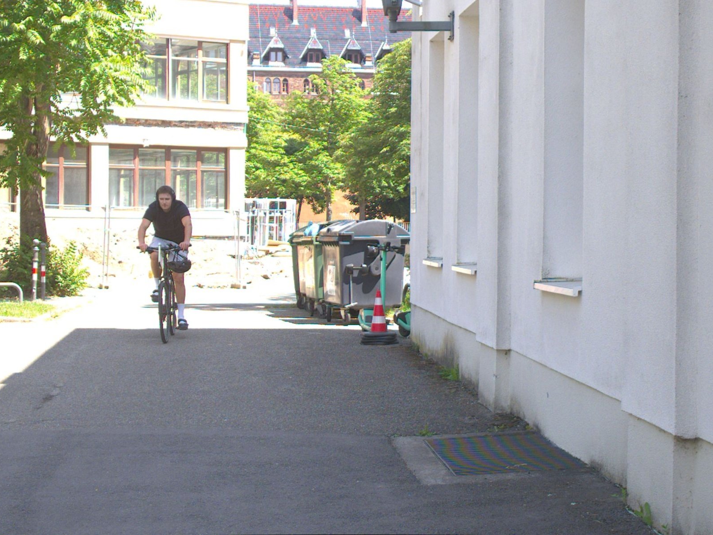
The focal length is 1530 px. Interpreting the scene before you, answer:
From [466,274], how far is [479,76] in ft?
5.82

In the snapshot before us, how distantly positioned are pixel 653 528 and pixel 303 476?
94.4 inches

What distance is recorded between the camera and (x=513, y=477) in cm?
880

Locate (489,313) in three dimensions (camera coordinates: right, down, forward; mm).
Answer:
(1037, 357, 11895)

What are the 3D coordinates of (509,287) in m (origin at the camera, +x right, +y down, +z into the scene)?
(1.12, 0.14, 11.17)

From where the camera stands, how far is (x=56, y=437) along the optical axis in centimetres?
1046

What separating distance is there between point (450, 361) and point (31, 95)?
13.4 m

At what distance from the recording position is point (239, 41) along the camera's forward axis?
60.0 m

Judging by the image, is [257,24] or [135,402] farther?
[257,24]

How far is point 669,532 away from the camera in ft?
22.8

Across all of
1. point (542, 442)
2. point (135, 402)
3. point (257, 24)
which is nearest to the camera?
point (542, 442)

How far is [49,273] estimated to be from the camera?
25261 mm

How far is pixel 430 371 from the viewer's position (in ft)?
48.1

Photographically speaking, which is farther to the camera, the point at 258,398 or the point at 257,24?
the point at 257,24

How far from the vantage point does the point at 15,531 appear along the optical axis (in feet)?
24.8

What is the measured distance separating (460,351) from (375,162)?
2231 inches

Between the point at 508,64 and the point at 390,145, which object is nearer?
the point at 508,64

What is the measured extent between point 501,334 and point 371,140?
59.5 m

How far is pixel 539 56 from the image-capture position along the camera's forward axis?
34.7 feet

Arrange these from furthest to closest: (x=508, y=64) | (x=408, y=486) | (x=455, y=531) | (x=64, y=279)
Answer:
(x=64, y=279) > (x=508, y=64) > (x=408, y=486) > (x=455, y=531)

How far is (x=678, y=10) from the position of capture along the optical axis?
6801mm

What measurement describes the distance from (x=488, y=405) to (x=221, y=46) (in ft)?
170

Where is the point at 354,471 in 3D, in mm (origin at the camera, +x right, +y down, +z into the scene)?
(-10, 1210, 9123)
